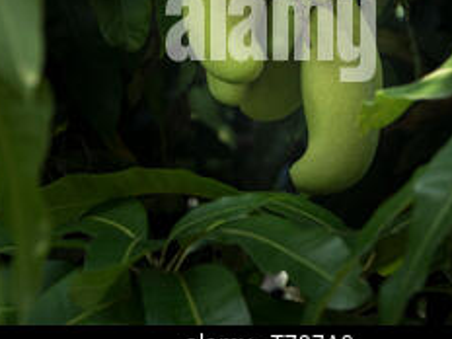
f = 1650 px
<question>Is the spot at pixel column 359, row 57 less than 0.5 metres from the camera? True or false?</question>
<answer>False.</answer>
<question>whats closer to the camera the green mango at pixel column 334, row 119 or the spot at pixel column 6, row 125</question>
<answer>spot at pixel column 6, row 125</answer>
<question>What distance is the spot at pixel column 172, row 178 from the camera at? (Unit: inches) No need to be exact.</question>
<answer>44</answer>
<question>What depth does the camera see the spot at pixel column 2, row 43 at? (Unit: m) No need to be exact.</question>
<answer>0.75</answer>
